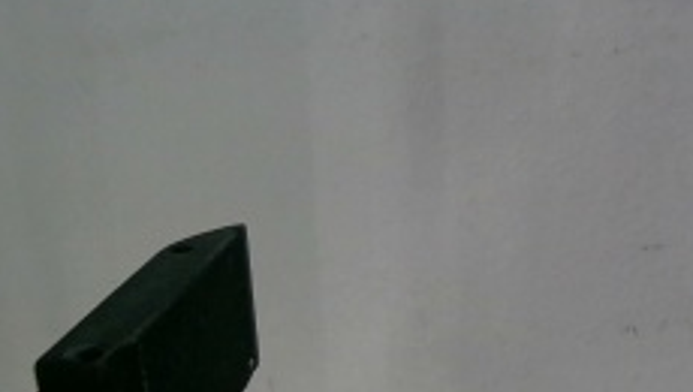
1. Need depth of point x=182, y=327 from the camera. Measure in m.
From the viewpoint of this photo, point x=182, y=327 is 0.080 m away.
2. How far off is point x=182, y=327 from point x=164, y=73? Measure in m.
A string stretched from point x=164, y=73 to point x=182, y=327 would measure 0.126 m.
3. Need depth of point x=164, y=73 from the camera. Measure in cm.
The camera is separated from point x=164, y=73 by 19.2 cm.
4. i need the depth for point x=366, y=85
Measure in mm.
The camera sees point x=366, y=85 at a depth of 187 mm.
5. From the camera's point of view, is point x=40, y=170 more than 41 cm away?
No
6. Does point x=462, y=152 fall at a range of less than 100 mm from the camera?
No
